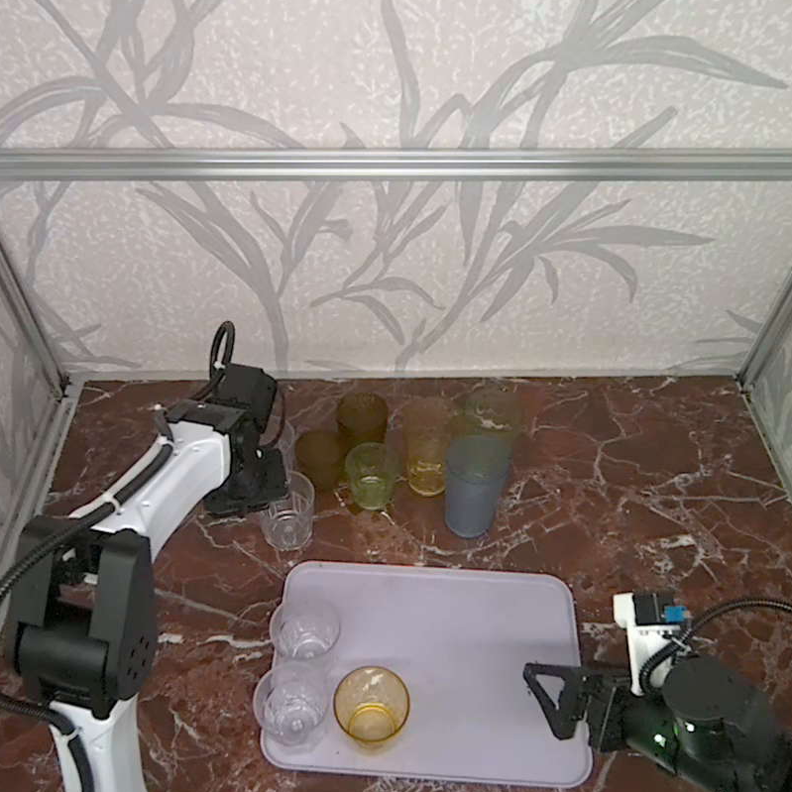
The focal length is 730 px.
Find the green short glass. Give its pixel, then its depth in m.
(373, 467), 1.072 m
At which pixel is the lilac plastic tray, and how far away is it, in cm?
(458, 638), 96.7 cm
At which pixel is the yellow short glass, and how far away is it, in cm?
(373, 703), 86.9 cm
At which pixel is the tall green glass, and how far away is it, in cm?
(493, 400), 127.0 cm
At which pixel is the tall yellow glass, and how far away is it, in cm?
(423, 425), 104.8 cm
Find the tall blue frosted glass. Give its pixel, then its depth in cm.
(479, 462), 103.5 cm
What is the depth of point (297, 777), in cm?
83.1
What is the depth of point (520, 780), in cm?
82.5
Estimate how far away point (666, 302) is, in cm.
118.0
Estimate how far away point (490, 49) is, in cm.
88.3
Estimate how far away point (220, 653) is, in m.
0.926
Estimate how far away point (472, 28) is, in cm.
86.4
